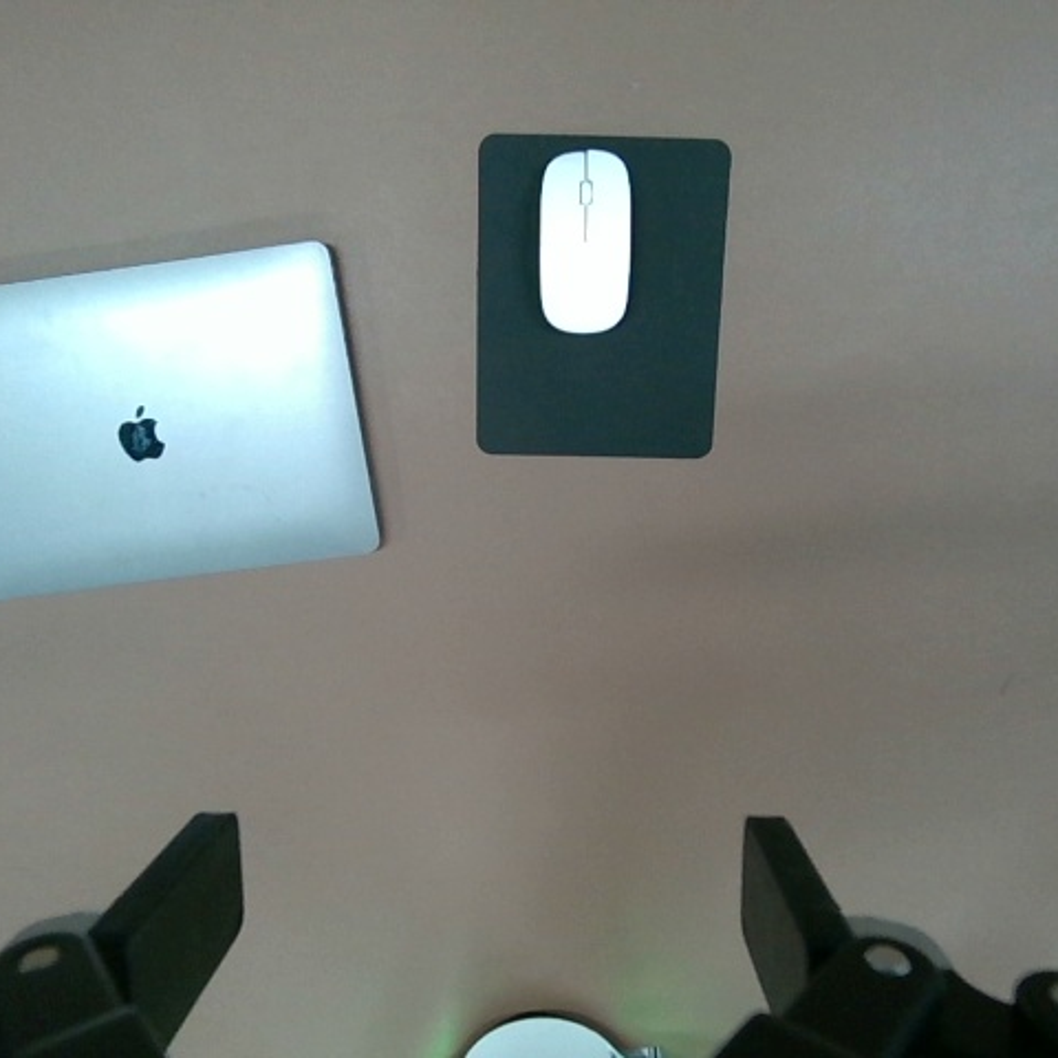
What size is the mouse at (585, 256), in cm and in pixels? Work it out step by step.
Real size ≈ 11.3 cm
Opposite edges: (585, 150), (585, 333)
Apparent size = 333 - 150 = 183 px
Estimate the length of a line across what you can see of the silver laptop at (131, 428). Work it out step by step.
Real size ≈ 21.1 cm
Opposite edges: (109, 272), (152, 577)
Apparent size = √((152 - 109)² + (577 - 272)²) = 308 px
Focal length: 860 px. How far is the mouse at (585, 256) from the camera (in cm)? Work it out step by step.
Distance = focal length × real size / apparent size = 860 × 11.3 / 183 = 53.1 cm
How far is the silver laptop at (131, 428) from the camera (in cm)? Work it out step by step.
Distance = focal length × real size / apparent size = 860 × 21.1 / 308 = 58.9 cm
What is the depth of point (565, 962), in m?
0.700
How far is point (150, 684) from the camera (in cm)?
63.9
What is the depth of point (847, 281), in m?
0.576
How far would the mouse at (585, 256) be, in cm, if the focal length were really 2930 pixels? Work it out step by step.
Distance = focal length × real size / apparent size = 2930 × 11.3 / 183 = 180.9 cm
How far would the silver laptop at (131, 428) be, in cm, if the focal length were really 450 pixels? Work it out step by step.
Distance = focal length × real size / apparent size = 450 × 21.1 / 308 = 30.8 cm
